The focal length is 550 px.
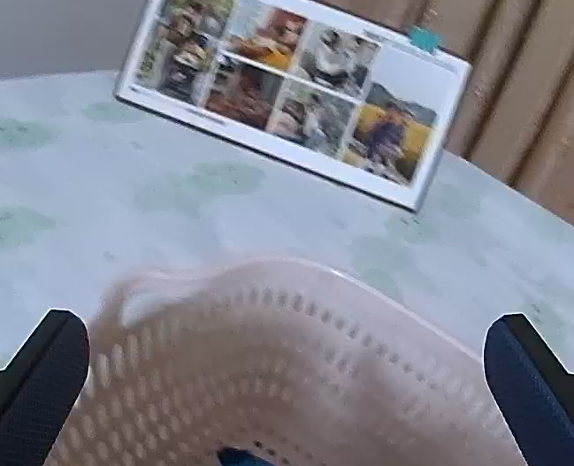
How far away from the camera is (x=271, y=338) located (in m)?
0.228

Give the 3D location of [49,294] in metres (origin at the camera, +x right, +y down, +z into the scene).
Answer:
(-0.118, 0.033, 0.255)

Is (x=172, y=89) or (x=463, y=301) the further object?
(x=172, y=89)

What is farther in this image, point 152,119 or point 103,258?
point 152,119

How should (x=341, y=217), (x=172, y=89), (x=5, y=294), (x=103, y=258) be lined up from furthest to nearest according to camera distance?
(x=172, y=89)
(x=341, y=217)
(x=103, y=258)
(x=5, y=294)

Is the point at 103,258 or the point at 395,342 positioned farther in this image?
the point at 103,258

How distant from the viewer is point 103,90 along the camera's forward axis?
1.545ft

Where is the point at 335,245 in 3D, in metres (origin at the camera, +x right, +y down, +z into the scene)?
(0.034, 0.009, 0.387)

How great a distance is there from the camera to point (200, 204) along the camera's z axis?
1.217 ft

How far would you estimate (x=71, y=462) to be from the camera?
0.515 ft

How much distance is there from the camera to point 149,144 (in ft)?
1.364

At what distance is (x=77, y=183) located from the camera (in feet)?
1.118

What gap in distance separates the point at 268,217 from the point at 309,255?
4.3cm

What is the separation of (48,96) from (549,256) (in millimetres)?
475

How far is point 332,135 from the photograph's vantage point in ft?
1.513

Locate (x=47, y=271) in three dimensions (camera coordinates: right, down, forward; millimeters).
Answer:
(-125, 22, 266)

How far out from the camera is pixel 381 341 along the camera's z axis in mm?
224

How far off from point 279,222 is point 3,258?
19.3 cm

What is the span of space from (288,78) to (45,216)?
0.244 meters

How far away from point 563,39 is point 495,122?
0.196 meters

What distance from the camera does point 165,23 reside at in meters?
0.447

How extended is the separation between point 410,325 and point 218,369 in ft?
0.263

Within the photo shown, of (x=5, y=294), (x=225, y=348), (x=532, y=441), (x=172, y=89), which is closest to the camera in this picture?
(x=532, y=441)
